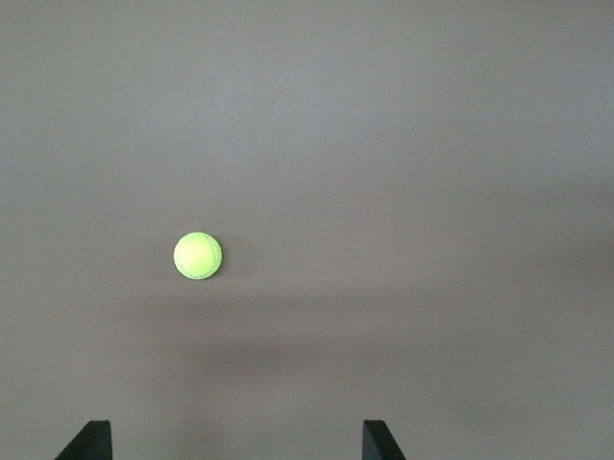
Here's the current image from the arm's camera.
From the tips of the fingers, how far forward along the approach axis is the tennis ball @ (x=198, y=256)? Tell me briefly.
Still 42.4 centimetres.
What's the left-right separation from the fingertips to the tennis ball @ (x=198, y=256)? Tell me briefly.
Something like 8.3 centimetres to the left.
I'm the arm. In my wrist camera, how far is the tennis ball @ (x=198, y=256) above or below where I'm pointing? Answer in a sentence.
Move 4.2 centimetres up.
